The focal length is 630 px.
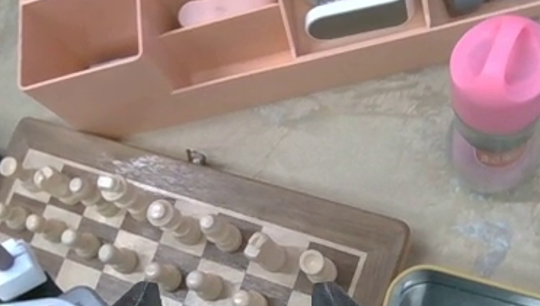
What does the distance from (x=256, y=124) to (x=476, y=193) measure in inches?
5.81

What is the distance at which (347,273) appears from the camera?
13.90 inches

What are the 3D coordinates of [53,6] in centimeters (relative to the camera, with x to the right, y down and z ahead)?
(-14.0, -9.3, 41.3)

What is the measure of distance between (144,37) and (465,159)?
192mm

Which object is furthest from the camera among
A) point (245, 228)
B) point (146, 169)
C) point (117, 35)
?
point (117, 35)

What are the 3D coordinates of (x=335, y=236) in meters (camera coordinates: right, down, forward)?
(0.037, 0.049, 0.362)

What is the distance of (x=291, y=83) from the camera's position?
41.3cm

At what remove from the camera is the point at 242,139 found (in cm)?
43.0

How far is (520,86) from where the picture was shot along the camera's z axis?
0.263 m

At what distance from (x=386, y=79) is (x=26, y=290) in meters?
0.267

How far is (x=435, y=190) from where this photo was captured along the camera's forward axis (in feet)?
1.255

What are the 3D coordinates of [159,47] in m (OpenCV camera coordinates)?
(-0.067, -0.063, 0.390)

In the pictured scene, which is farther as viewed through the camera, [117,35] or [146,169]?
[117,35]

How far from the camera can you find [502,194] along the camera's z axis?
1.218 ft

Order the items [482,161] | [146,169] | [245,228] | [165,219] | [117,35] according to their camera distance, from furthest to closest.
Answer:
[117,35] > [146,169] > [245,228] > [165,219] > [482,161]

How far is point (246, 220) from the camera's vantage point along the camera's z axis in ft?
1.250

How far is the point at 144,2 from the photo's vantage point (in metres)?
0.388

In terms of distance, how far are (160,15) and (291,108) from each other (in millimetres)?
103

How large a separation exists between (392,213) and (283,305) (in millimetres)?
88

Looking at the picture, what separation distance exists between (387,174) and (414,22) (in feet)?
0.298

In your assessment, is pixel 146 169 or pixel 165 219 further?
pixel 146 169

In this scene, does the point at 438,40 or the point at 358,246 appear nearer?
the point at 358,246

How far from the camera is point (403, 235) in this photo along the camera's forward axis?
0.353m
